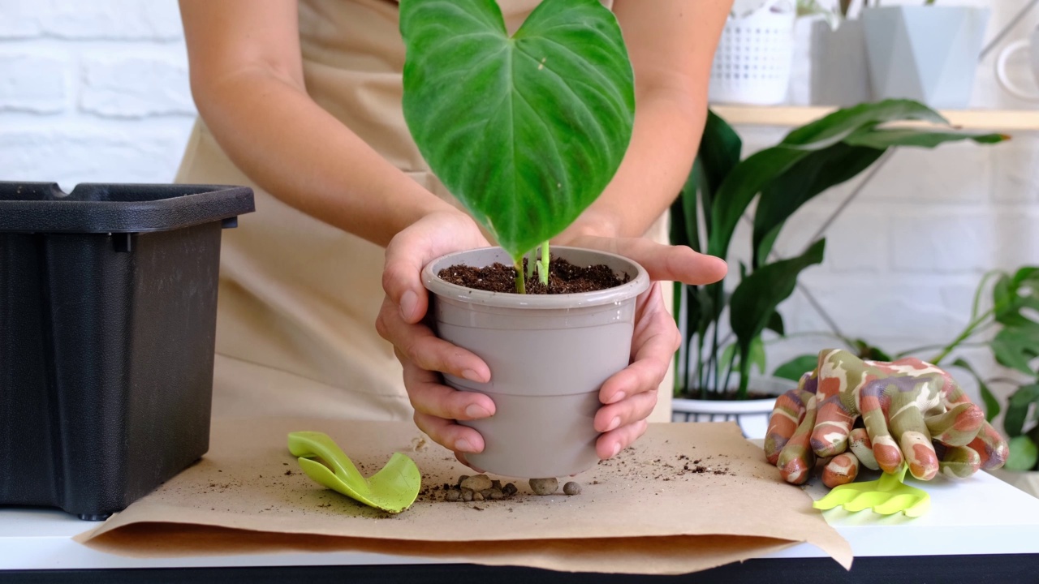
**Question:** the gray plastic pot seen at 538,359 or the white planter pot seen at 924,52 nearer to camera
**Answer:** The gray plastic pot is the nearer one.

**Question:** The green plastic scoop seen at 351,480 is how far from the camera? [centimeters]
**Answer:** Around 88.1 centimeters.

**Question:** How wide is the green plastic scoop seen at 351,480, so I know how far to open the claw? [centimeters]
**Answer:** Just about 4.1 centimeters.

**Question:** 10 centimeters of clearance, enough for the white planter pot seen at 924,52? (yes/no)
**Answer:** No.

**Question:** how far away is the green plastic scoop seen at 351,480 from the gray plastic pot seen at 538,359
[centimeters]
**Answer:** I'd say 15.2 centimeters.

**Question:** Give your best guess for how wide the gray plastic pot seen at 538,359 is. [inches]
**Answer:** Looks like 5.3 inches.

